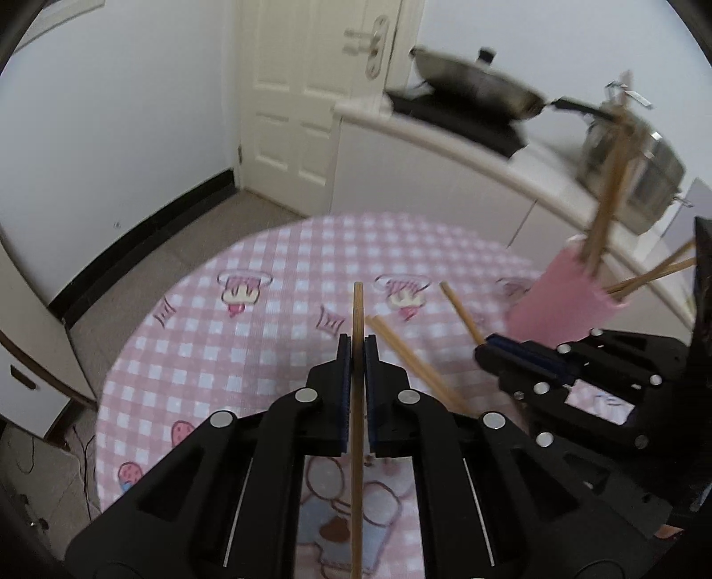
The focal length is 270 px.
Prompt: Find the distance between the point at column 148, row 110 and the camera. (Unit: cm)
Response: Close to 80.5 centimeters.

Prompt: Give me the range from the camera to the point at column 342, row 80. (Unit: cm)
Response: I'd estimate 84.8 centimeters.

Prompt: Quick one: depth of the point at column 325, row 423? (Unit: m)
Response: It's about 0.072 meters away.

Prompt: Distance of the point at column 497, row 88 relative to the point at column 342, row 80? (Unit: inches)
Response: ~27.2 inches

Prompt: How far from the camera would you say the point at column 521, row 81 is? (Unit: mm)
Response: Looks like 556 millimeters.

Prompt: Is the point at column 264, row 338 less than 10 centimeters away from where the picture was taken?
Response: No

